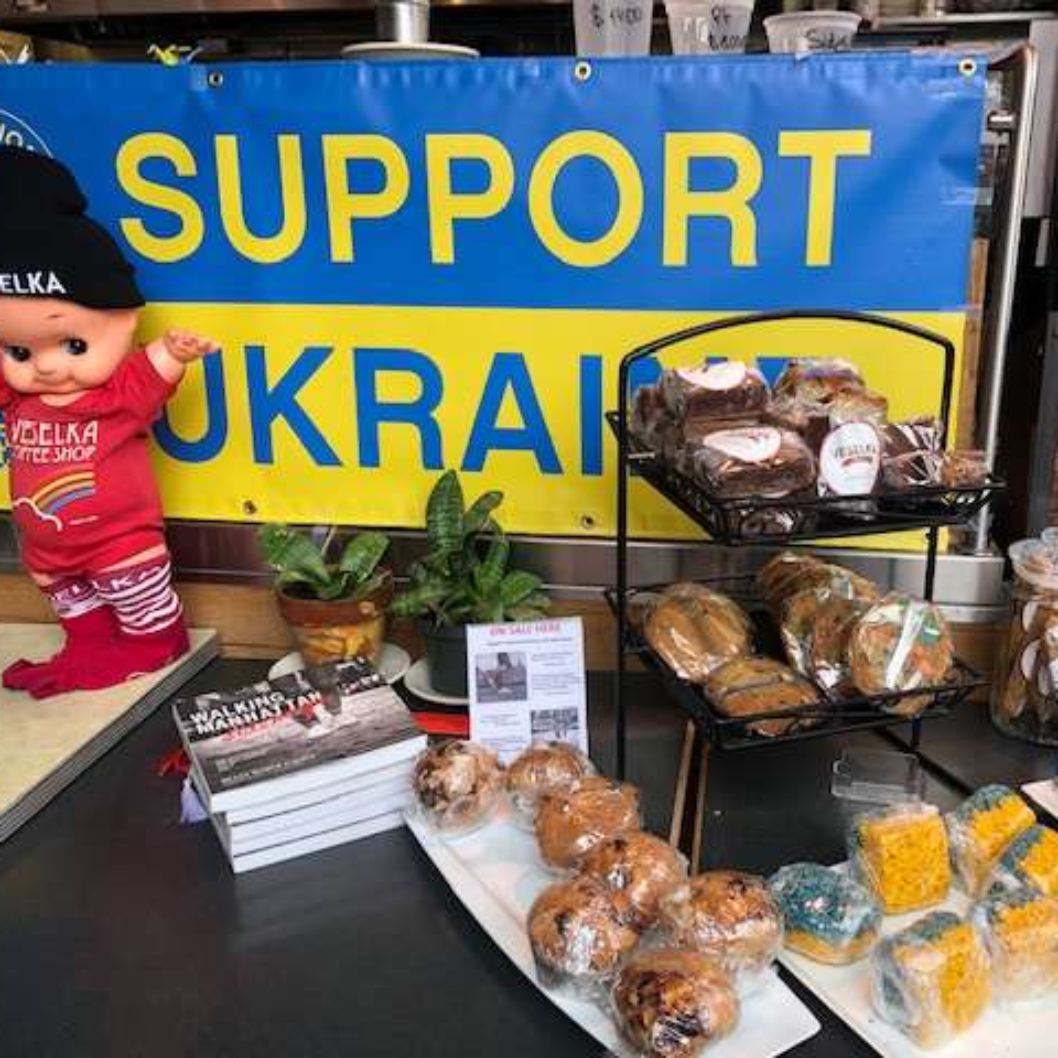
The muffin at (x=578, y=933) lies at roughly 0.99 meters from the camera.
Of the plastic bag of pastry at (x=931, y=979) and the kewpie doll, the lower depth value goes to the plastic bag of pastry.
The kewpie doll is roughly 0.21 meters across.
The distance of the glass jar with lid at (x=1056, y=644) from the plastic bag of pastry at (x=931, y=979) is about 0.44 meters.
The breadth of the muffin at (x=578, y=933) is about 0.08 meters.
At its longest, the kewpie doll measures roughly 0.50 meters.
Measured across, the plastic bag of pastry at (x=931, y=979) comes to 0.08 meters.
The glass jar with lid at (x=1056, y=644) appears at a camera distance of 1.29 meters.
